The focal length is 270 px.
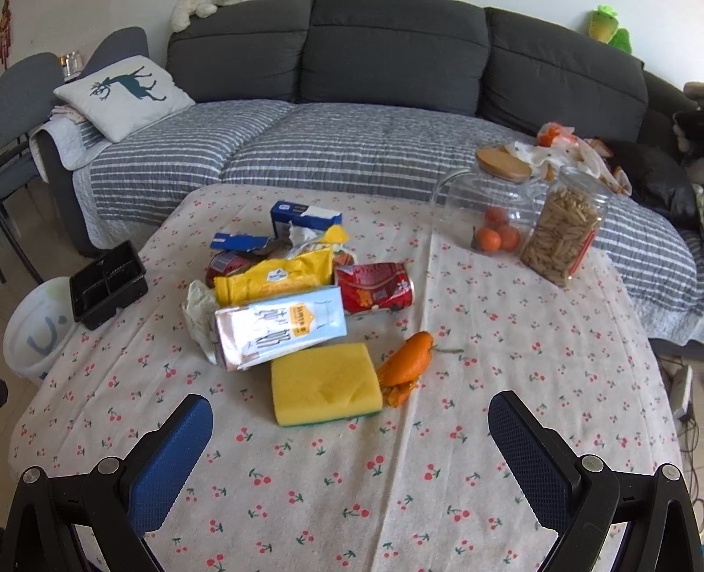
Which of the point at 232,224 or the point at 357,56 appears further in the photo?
the point at 357,56

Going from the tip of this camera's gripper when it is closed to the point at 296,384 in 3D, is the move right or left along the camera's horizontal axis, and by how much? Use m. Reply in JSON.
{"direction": "left", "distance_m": 0.046}

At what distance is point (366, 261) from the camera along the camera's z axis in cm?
40.9

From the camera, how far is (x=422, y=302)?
13.92 inches

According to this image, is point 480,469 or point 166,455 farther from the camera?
point 480,469

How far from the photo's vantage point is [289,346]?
261 millimetres

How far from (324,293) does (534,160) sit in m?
0.538

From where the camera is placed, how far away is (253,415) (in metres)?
0.255

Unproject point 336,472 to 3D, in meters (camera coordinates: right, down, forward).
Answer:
(-0.012, 0.138, 0.223)

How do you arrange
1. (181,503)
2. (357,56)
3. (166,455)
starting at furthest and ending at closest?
(357,56), (181,503), (166,455)

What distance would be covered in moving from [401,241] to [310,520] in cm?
36.3

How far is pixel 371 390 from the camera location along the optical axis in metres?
0.247

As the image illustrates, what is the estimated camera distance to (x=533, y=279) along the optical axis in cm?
40.0

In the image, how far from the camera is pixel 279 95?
2.944ft

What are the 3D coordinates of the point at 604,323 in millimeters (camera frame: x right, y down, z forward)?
(354, 39, 347)

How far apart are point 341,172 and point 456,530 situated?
0.542m

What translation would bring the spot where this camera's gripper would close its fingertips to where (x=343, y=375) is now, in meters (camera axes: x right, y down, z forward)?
(-0.008, 0.028, 0.127)

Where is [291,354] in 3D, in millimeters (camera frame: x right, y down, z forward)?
(-51, 51, 268)

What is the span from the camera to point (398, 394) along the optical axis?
265mm

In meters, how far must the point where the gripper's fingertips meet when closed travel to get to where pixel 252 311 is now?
0.139

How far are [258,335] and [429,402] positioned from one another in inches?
6.20

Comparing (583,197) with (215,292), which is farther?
(583,197)

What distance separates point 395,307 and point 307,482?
0.623 feet

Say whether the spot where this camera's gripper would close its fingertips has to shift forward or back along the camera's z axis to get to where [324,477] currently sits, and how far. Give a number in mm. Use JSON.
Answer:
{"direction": "forward", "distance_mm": 90}

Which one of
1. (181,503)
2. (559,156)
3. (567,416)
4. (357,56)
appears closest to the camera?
(181,503)

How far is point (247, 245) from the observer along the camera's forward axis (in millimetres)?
327

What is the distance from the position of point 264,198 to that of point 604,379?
1.851 feet
